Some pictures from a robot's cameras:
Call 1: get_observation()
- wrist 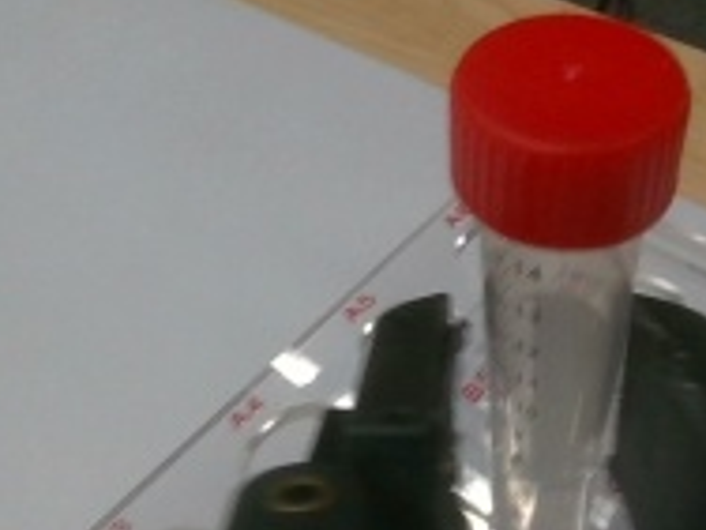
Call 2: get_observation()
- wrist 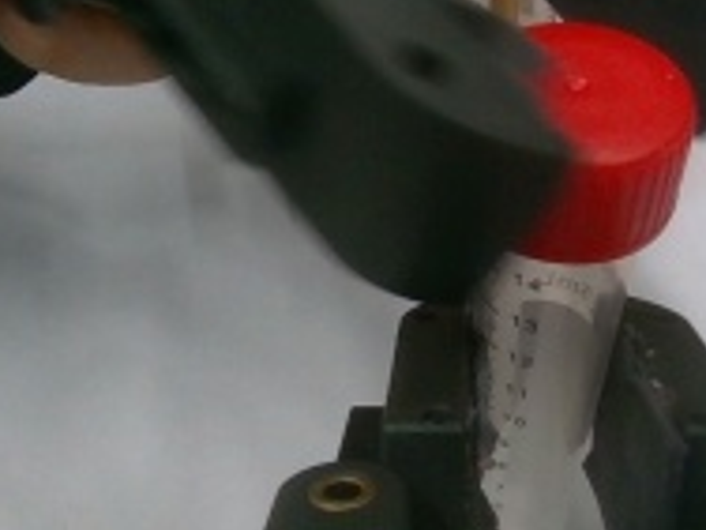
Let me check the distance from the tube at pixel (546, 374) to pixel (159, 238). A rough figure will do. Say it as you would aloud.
two hundred thirty-seven millimetres
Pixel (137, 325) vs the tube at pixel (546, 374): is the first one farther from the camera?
yes
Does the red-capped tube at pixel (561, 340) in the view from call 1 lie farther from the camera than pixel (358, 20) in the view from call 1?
no
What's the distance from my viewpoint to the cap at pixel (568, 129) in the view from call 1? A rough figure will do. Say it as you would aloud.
fifty-three millimetres
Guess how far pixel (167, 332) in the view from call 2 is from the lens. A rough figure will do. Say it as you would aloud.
two hundred seventy-one millimetres
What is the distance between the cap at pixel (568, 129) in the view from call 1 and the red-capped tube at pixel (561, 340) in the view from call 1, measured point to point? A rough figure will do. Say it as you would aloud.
twenty-five millimetres
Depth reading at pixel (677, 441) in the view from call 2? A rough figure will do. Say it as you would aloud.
seventy millimetres
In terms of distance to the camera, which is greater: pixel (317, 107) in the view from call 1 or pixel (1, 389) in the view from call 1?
pixel (317, 107) in the view from call 1
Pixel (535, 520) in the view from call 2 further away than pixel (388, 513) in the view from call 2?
yes
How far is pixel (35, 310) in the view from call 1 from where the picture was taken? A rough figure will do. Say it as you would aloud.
two hundred thirty-six millimetres
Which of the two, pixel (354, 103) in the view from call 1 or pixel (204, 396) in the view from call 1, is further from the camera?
pixel (354, 103) in the view from call 1
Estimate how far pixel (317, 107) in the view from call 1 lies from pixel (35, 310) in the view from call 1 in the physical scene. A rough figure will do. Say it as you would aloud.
one hundred nine millimetres
